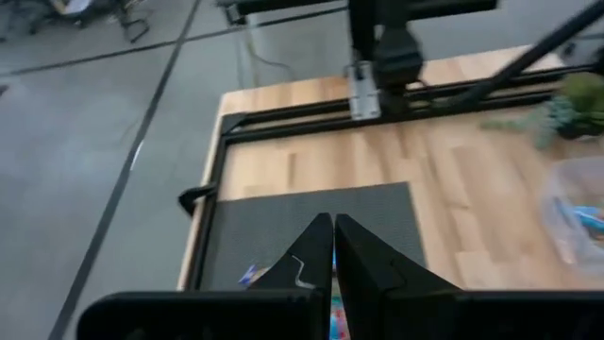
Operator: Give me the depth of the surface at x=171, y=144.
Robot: The distance from the camera to the surface at x=171, y=144 is 1.99 m.
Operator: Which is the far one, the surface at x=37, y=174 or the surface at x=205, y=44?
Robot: From the camera's viewpoint, the farther of the surface at x=37, y=174 and the surface at x=205, y=44 is the surface at x=205, y=44.
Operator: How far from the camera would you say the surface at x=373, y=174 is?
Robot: Seen from the camera, the surface at x=373, y=174 lies at a depth of 0.56 m.
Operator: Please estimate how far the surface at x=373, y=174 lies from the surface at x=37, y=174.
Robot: Measured in 3D, the distance from the surface at x=373, y=174 to the surface at x=37, y=174 is 2.50 m.
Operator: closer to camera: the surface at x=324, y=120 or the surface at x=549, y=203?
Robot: Of the surface at x=324, y=120 and the surface at x=549, y=203, the one in front from the camera's view is the surface at x=549, y=203.
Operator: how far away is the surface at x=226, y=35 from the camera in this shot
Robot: Relative to the camera, the surface at x=226, y=35 sits at a depth of 2.71 m.
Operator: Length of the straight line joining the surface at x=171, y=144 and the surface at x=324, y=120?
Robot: The estimated distance from the surface at x=324, y=120 to the surface at x=171, y=144 is 1.63 m.
